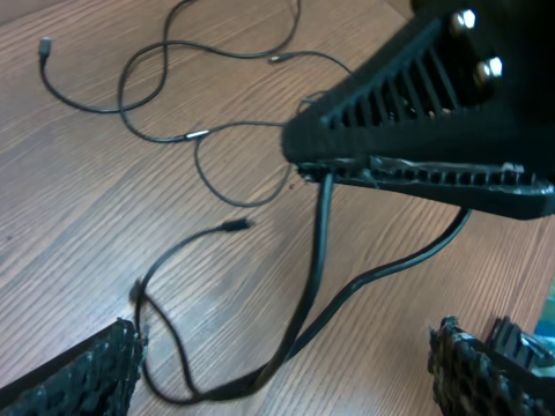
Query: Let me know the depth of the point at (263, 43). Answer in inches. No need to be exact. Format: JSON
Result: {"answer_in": 24}
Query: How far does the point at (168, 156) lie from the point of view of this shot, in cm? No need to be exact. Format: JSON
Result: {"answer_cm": 47}
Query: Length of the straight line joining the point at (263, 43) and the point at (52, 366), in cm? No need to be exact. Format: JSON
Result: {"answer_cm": 61}
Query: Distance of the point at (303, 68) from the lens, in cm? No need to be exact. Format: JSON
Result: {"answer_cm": 60}
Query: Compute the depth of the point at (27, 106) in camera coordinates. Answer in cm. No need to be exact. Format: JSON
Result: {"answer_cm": 45}
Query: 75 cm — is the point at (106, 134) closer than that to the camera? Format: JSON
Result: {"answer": true}
